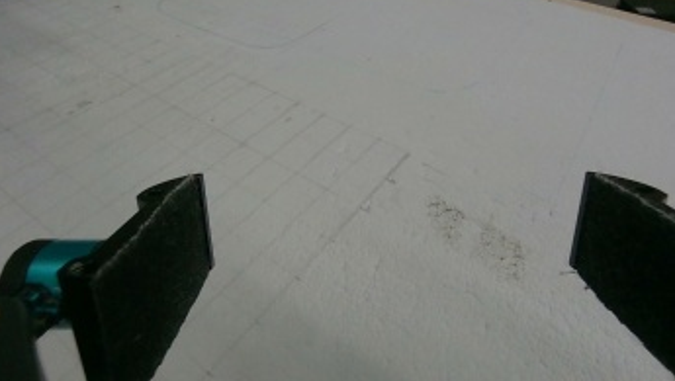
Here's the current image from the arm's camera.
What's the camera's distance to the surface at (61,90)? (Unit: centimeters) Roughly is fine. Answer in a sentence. As far as I can tell, the surface at (61,90) is 27 cm from the camera.
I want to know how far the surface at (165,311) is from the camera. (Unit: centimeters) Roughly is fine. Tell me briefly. The depth of the surface at (165,311) is 8 cm.
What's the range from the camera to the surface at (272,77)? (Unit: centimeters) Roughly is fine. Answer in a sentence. The surface at (272,77) appears at a camera distance of 28 cm.
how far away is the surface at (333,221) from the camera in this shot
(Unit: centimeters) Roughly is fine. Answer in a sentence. The surface at (333,221) appears at a camera distance of 20 cm.
